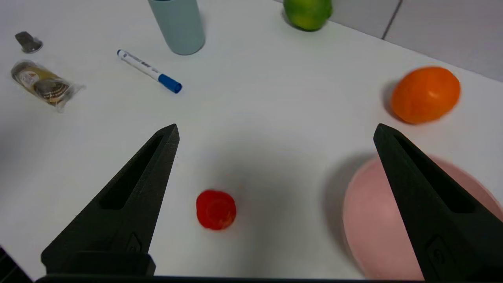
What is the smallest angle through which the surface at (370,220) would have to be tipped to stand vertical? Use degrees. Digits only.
79
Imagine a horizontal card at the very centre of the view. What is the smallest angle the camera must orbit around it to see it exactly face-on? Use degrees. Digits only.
29
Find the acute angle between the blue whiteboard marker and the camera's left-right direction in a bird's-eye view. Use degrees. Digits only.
36
